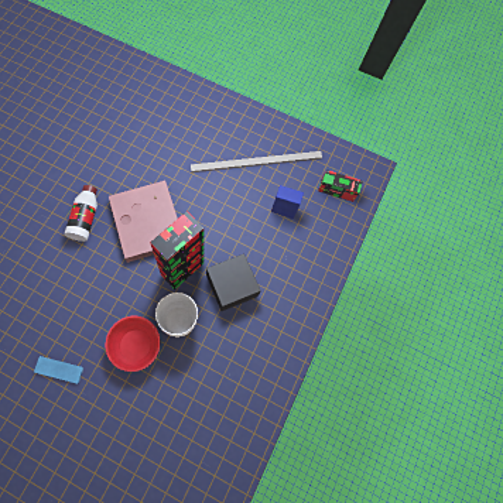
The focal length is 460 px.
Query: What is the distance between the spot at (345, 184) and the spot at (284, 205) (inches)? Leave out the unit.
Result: 5.6
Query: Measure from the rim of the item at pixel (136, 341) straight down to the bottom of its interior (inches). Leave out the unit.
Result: 1.4
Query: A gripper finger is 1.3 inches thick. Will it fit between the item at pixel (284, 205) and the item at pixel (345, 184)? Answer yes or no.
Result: Yes
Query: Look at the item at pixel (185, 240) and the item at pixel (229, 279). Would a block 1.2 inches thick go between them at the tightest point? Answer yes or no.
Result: No
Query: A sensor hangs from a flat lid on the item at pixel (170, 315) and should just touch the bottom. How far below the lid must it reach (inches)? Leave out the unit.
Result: 3.2
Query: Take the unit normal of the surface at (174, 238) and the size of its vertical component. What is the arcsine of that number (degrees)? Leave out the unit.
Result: 90
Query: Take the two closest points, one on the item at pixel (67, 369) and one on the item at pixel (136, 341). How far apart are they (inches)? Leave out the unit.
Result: 2.3
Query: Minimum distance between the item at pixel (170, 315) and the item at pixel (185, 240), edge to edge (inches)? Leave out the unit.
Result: 1.0
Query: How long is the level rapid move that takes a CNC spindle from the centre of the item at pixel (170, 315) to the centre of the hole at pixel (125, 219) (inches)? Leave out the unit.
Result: 9.2
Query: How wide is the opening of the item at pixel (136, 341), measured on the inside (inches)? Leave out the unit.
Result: 3.8
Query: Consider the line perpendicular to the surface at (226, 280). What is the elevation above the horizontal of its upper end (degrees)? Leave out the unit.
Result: 90
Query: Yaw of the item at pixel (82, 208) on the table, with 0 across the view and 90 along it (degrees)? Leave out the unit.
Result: 81
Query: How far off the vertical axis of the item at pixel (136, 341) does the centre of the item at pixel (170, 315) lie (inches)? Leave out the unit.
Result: 3.8
